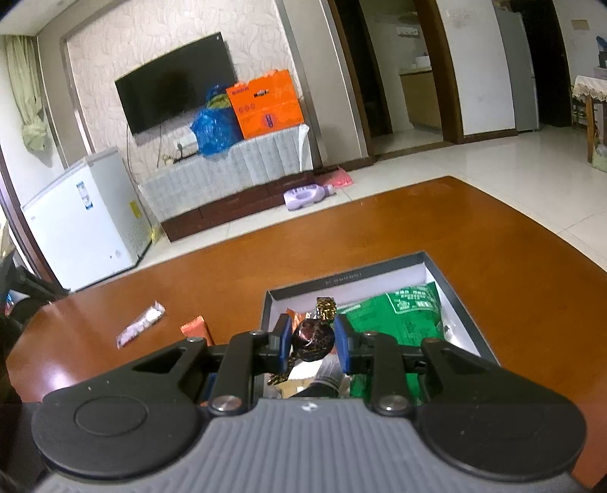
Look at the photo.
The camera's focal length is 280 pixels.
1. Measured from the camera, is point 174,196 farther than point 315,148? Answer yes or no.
No.
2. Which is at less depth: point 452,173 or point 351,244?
That would be point 351,244.
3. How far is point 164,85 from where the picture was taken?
It's 1.71 meters away.
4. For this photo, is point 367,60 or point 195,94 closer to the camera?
Point 195,94, it seems.
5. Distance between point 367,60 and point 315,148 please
Best guess: 1.83 meters.
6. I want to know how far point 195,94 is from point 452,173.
Best guess: 1.99 meters.
